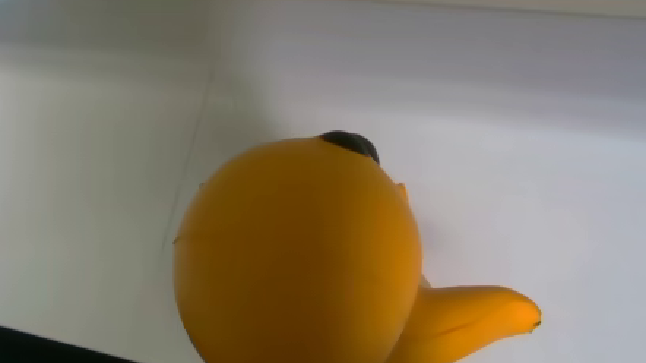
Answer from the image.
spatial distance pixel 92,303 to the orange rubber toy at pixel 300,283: 174 mm
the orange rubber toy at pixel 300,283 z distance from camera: 71 mm
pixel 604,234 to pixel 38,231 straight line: 254 mm
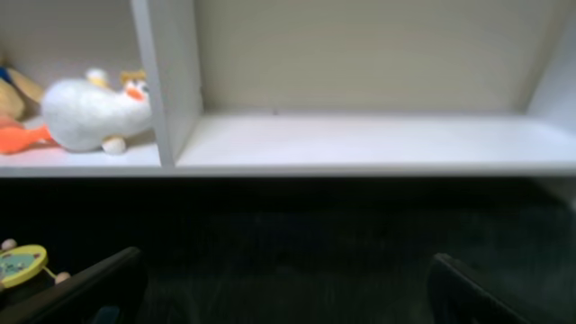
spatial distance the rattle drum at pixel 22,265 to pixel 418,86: 552 mm
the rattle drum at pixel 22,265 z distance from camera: 277 mm
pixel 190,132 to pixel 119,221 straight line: 141 mm
